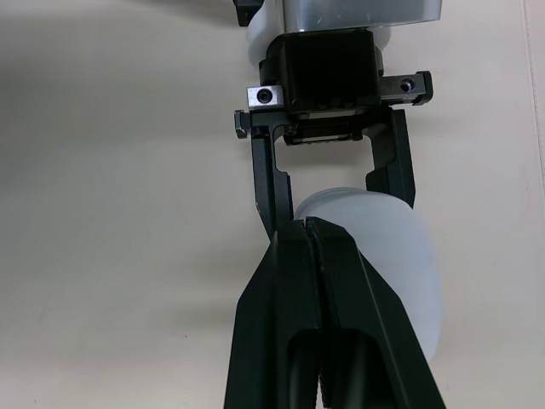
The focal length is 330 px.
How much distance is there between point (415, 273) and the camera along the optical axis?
107mm

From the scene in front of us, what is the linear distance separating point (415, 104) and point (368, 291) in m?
0.106

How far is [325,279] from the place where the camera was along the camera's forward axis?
0.215 feet

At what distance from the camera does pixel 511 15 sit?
218mm

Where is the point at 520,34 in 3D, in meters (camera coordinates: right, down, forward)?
(0.161, -0.114, 0.218)

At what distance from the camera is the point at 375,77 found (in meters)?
0.124

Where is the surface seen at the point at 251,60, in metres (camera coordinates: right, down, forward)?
(-0.011, -0.067, 0.152)

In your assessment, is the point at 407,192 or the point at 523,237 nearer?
the point at 407,192

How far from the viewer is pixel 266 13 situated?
123 millimetres

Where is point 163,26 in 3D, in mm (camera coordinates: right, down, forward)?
(-67, -107, 196)

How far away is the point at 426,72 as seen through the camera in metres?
0.134

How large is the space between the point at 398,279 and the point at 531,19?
0.753 ft

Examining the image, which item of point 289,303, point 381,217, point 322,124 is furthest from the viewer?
point 322,124

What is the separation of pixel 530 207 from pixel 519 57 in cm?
9.9

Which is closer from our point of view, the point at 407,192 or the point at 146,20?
the point at 407,192

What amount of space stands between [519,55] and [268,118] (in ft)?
0.627

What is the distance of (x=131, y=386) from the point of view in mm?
166

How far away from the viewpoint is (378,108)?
0.139 meters

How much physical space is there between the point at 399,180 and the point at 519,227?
11.1 centimetres

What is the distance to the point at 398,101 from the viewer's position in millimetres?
138

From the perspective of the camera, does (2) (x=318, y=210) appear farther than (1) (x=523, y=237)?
No

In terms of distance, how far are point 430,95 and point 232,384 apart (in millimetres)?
130

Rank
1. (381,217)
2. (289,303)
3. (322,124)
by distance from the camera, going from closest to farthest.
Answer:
(289,303) < (381,217) < (322,124)
